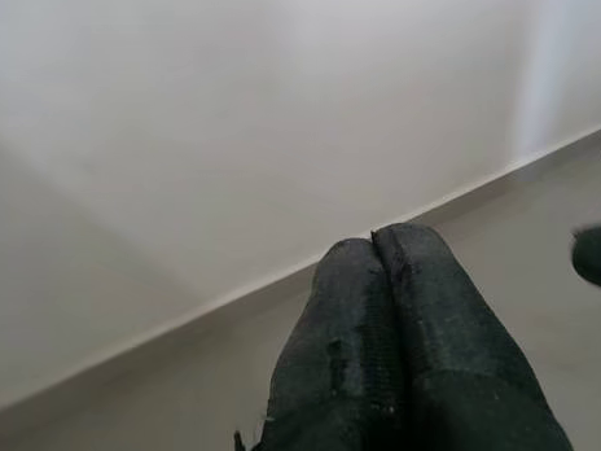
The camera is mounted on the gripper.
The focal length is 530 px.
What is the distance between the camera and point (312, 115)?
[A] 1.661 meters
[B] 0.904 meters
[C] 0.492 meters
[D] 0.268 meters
[B] 0.904 meters
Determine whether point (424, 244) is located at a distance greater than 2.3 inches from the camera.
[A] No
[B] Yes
[B] Yes
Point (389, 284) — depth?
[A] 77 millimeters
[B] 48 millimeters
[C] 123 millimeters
[A] 77 millimeters
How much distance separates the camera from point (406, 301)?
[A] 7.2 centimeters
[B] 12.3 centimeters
[A] 7.2 centimeters
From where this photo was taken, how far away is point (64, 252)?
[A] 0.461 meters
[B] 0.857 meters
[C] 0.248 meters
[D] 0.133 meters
[B] 0.857 meters
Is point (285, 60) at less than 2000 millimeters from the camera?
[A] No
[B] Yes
[B] Yes
